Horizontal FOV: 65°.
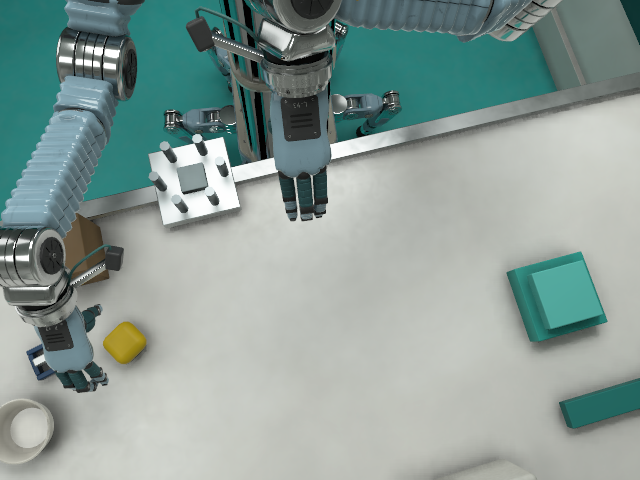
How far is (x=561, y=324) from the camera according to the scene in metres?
0.787

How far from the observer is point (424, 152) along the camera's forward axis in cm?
89.7

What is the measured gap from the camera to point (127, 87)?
73.2cm

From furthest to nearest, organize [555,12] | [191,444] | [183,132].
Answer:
1. [555,12]
2. [183,132]
3. [191,444]

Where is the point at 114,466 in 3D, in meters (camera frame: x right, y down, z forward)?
(-0.310, 0.342, 0.764)

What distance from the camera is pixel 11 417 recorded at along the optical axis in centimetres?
76.3

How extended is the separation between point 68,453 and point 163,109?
1323mm

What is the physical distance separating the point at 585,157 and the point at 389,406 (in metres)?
0.562

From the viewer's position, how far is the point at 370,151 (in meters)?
0.880

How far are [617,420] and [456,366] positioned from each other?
271 mm

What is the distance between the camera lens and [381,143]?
2.891 feet

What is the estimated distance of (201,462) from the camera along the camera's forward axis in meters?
0.771

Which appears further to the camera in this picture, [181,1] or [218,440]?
[181,1]

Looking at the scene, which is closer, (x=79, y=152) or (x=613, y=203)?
(x=79, y=152)

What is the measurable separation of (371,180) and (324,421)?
40.6cm

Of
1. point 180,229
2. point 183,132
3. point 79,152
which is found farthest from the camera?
point 183,132

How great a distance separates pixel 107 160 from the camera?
1761 mm

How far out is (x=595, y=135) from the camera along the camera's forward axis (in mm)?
920

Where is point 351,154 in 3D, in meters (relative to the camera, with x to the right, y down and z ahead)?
(0.054, -0.148, 0.874)

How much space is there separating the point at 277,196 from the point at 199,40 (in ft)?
1.411

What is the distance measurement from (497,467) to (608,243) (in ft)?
1.398

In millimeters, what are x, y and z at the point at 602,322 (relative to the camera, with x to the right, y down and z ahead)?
(452, 132, 811)

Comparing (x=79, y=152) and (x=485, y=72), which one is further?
(x=485, y=72)
